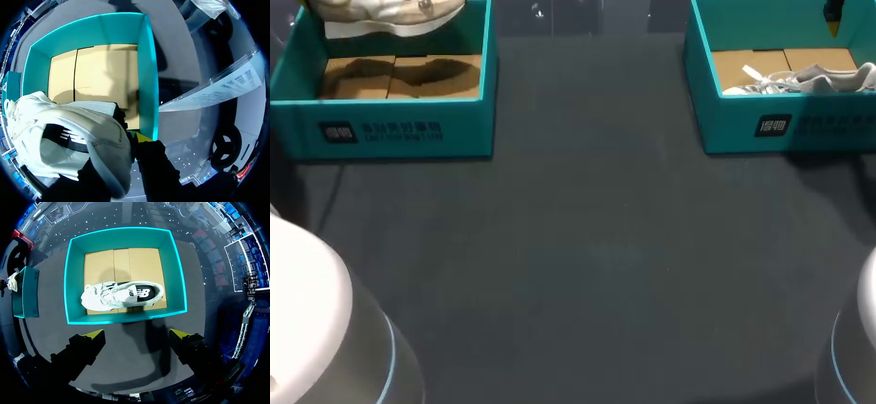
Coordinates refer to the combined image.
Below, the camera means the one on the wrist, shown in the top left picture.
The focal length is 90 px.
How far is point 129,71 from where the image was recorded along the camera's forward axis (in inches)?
10.37

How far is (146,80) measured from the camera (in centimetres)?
17.6

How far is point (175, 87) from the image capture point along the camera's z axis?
283 mm

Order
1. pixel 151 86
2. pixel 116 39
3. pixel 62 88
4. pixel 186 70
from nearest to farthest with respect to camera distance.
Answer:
1. pixel 151 86
2. pixel 116 39
3. pixel 62 88
4. pixel 186 70

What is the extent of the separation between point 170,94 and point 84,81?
0.940ft

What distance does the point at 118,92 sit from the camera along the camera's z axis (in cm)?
26.5

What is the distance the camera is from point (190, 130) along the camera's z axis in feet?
1.002

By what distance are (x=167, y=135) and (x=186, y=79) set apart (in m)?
0.223

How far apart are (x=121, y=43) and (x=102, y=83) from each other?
0.145 meters

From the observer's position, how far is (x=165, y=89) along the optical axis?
0.280m

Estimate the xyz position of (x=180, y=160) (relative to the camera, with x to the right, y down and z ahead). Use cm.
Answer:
(23.7, 29.3, 31.5)

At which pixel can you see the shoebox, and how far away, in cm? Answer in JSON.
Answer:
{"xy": [147, 80], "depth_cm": 16.8}

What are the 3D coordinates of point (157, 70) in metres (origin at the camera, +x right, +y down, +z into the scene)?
(0.040, -0.049, 0.133)

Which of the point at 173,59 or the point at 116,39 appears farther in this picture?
the point at 173,59

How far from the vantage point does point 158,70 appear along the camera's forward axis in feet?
0.902

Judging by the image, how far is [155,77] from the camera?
0.134 metres

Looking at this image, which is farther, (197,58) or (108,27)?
(197,58)

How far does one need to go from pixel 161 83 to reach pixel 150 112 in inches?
6.19
